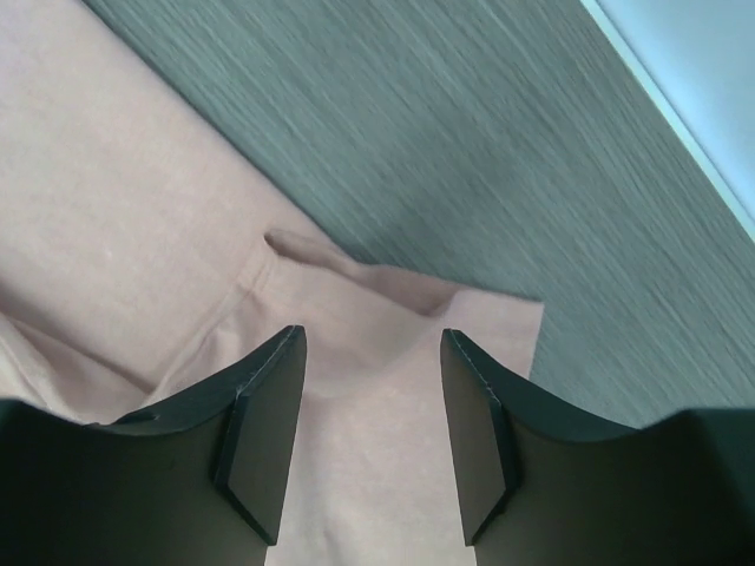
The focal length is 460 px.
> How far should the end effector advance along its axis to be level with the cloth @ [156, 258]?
6.5 centimetres
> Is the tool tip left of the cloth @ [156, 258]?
no
